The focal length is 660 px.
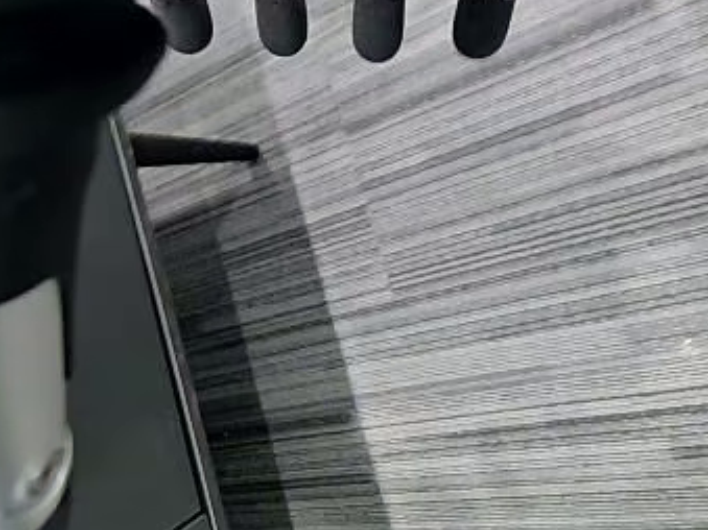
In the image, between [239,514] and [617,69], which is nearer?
[617,69]

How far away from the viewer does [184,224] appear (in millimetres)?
852

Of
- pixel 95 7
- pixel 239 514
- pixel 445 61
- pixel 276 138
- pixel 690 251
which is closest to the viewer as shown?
pixel 95 7

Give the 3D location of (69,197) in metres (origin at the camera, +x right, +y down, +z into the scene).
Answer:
(-0.031, -0.007, 0.070)

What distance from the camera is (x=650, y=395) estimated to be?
23.32 inches

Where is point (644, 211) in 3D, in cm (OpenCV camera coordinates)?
(24.5, -4.7, 56.9)

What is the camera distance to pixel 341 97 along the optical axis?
701mm

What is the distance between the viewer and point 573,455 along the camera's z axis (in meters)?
0.636

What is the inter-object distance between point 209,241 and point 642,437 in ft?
1.712

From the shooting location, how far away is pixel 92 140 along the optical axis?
71mm

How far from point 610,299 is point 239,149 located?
415 mm

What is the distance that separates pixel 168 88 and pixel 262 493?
0.527m

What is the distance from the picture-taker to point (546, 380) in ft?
2.085

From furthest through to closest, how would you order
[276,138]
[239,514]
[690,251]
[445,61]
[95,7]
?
[239,514] > [276,138] > [445,61] > [690,251] > [95,7]

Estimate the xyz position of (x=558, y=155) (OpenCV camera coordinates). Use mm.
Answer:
(184, -100, 595)

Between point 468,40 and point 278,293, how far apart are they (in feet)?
2.058

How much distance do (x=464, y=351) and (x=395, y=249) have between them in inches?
4.87

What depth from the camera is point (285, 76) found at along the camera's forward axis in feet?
2.419

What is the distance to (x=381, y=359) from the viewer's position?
72.4 centimetres

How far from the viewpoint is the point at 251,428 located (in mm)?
834

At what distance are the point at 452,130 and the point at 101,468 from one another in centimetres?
42.4

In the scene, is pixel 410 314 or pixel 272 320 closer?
pixel 410 314

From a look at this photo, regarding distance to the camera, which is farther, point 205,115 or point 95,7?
point 205,115
